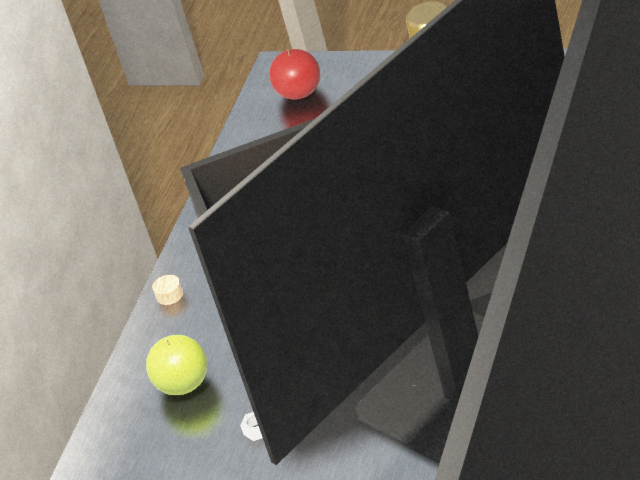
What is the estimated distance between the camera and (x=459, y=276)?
2.216 m

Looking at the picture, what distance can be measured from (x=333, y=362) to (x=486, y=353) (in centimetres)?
50.6

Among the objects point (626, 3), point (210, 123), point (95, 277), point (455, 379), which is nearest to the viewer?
point (626, 3)

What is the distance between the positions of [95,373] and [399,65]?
1308mm

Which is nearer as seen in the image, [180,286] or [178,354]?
[178,354]

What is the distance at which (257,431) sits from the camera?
2.343 meters

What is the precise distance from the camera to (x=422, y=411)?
2.311 meters

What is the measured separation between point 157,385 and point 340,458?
0.272 meters

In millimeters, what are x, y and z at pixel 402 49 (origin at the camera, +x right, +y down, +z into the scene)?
(89, -206, 2046)

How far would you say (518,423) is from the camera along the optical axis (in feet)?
5.665

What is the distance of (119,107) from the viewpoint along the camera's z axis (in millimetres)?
4584

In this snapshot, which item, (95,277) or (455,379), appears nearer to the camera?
(455,379)

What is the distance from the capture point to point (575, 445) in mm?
1949

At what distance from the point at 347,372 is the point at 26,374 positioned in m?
0.955

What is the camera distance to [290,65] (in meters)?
2.826

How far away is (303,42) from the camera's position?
13.255ft

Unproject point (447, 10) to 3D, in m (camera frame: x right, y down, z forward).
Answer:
(0.140, -0.253, 2.082)
